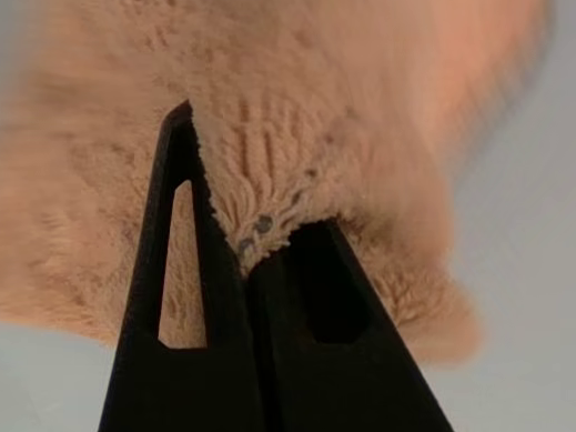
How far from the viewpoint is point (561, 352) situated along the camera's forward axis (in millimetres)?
267

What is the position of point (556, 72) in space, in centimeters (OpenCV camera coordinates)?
(8.6, -4.7, 24.6)

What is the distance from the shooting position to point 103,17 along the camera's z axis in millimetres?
193

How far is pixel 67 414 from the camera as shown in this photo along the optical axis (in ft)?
0.847

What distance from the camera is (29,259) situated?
0.708ft

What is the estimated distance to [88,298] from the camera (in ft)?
0.697

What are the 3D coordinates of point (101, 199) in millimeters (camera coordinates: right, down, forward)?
(-55, -5, 207)

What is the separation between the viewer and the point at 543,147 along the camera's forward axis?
251 millimetres

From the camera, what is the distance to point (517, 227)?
257mm

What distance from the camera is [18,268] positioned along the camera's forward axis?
217 millimetres

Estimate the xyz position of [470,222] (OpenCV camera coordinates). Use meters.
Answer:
(0.060, 0.002, 0.255)

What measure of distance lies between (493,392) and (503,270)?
0.145 ft

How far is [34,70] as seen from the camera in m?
0.206

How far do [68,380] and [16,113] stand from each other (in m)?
0.101
